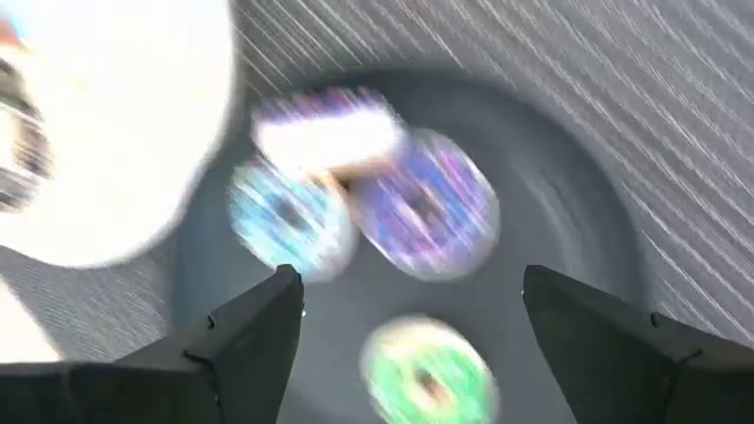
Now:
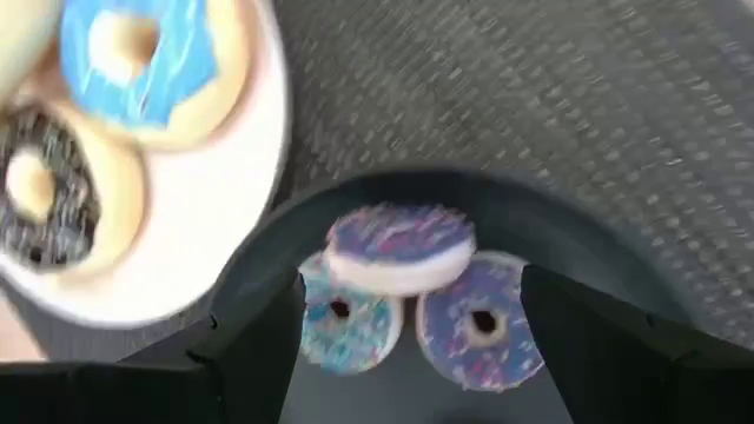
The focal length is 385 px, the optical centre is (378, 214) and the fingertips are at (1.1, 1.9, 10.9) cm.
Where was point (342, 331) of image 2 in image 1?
[294, 233]
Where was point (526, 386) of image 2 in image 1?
[479, 275]
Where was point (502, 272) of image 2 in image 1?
[435, 154]
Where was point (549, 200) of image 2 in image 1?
[467, 81]
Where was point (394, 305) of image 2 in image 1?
[330, 190]
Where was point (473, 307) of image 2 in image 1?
[414, 195]
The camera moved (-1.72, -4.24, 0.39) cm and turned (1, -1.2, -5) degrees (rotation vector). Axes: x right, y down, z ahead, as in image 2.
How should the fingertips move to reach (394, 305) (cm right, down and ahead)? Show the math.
Match in image 1: (330, 190)
Lens distortion: small
Without the rotation = (330, 190) rotated by (-1, 1.2, 5) degrees = (340, 193)
Parallax in y = 193 - 305 = -112 px
Pixels from centre = 193 - 214 = -21 px
Depth = (focal length * move down - pixels from centre * move ahead) / parallax = (385 * (-4.24) - (-21) * 0.39) / (-112) = (-1632.4 - (-8.19)) / (-112) = -1624.21 / (-112) = 14.5 cm
Right of the camera = (x - centre x) * depth / focal length = (394 - 378) * 14.5 / 385 = 0.6 cm
Down from the camera = (y - centre y) * depth / focal length = (305 - 214) * 14.5 / 385 = 3.4 cm
From the fingertips = (right, down, depth) - fingertips = (0.6, 3.4, 14.5) - (1.1, 1.9, 10.9) = (-0.5, 1.5, 3.6) cm
Is that point where the fingertips would close? no
